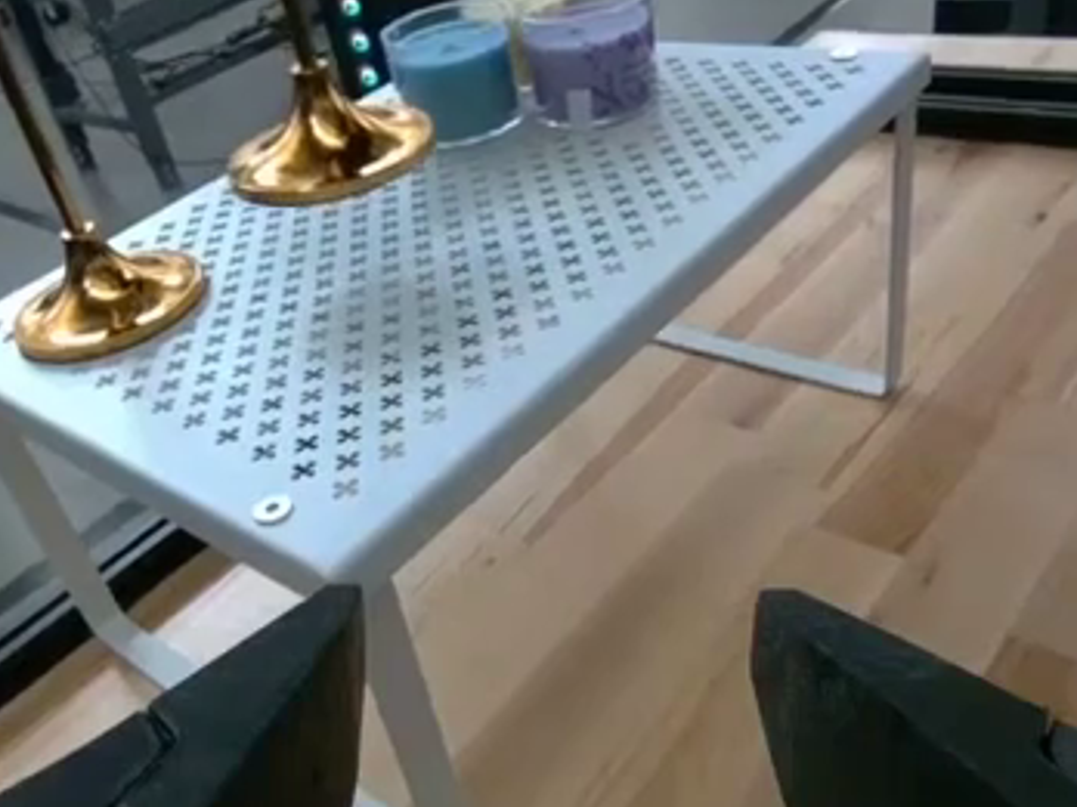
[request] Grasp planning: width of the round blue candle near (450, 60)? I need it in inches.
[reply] 1.7 in.
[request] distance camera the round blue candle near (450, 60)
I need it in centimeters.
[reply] 39.8 cm.
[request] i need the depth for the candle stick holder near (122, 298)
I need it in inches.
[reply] 13.3 in.
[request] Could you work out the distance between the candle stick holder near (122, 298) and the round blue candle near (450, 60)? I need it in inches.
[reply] 6.5 in.
